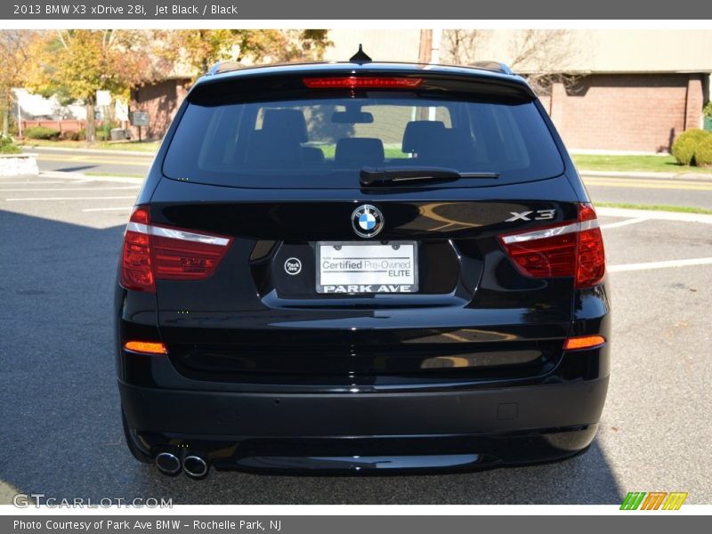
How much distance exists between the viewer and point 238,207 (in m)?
3.26

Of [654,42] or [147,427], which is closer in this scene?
[147,427]

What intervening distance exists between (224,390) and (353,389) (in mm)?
458

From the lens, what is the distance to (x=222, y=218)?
10.7 ft

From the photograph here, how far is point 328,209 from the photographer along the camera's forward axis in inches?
127

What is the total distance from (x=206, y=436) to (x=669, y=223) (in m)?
11.3

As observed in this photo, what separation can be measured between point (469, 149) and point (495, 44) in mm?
37539

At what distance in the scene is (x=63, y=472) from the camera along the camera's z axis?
4.21m

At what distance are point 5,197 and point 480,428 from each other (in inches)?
653

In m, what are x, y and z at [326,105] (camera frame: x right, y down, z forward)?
(-0.12, -0.66, 3.74)

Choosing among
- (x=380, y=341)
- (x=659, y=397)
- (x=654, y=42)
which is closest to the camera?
(x=380, y=341)

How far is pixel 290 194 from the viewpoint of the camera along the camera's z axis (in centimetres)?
327

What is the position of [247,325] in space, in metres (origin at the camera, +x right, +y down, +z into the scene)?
(-0.38, 0.21, 3.22)

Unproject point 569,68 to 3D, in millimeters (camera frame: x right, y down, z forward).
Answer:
(9074, -8429, 39000)

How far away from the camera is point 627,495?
400 centimetres

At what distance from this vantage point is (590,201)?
3.53m

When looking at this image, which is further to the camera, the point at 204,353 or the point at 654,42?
the point at 654,42

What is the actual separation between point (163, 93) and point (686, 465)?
50.6 meters

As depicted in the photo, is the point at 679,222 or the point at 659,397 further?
the point at 679,222

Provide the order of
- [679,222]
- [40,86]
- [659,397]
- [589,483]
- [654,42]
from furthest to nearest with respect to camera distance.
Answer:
[40,86]
[654,42]
[679,222]
[659,397]
[589,483]

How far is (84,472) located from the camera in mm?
4215

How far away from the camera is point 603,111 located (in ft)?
133

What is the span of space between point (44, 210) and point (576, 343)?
13611 mm
